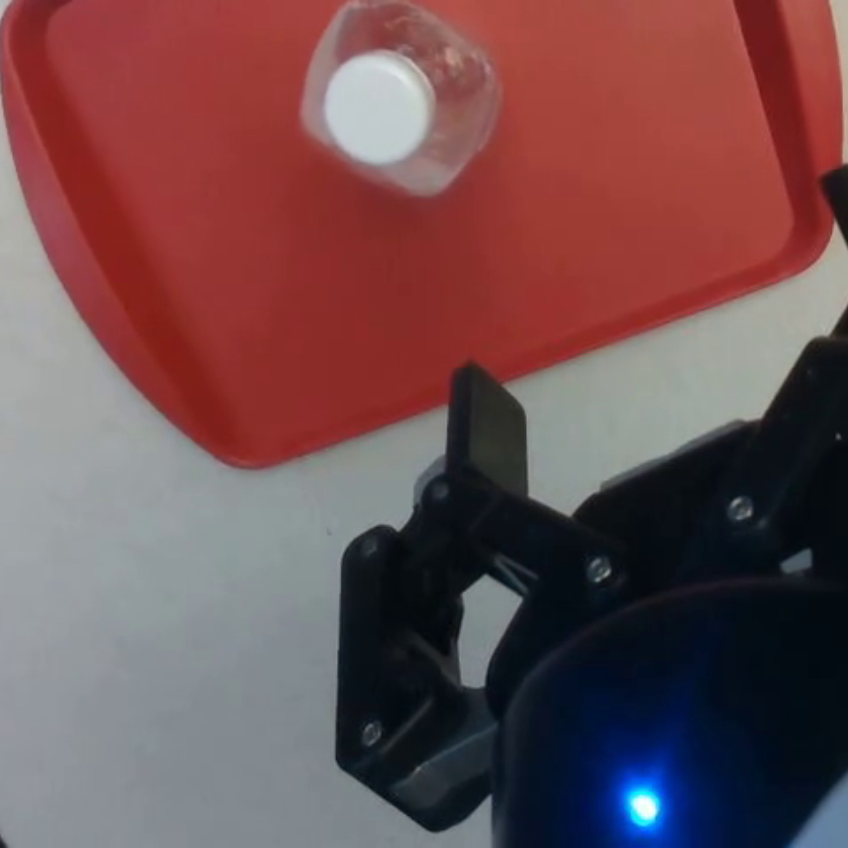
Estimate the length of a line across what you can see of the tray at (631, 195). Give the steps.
Actual size ≈ 39.3 cm
Edges: (39, 234), (829, 234)
Apparent size = 829 - 39 = 790 px
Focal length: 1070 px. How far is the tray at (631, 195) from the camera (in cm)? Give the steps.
Depth = focal length * actual size / apparent size = 1070 * 39.3 / 790 = 53.2 cm
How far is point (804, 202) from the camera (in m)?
0.547
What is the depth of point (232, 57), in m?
0.529
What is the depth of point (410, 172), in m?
0.355
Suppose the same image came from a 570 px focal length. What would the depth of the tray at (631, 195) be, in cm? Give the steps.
Depth = focal length * actual size / apparent size = 570 * 39.3 / 790 = 28.4 cm
